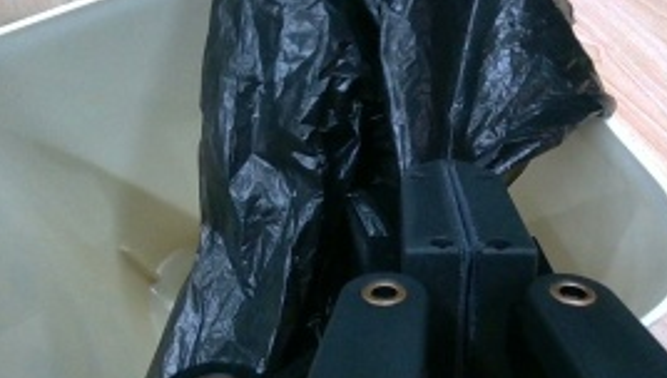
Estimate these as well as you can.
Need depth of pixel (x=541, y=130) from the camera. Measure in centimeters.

Close to 12.7cm.

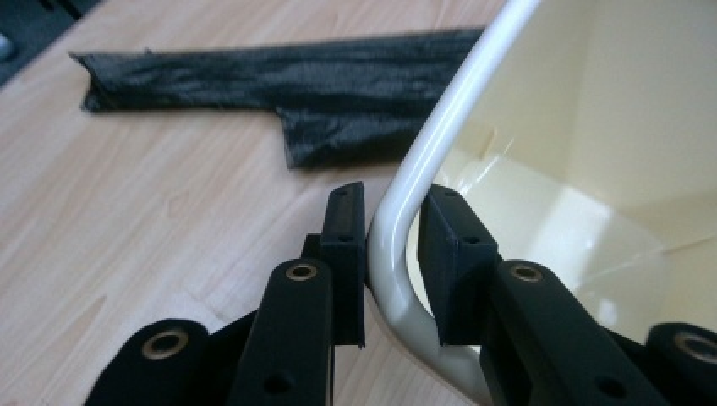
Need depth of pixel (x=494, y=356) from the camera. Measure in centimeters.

Close to 7.2cm.

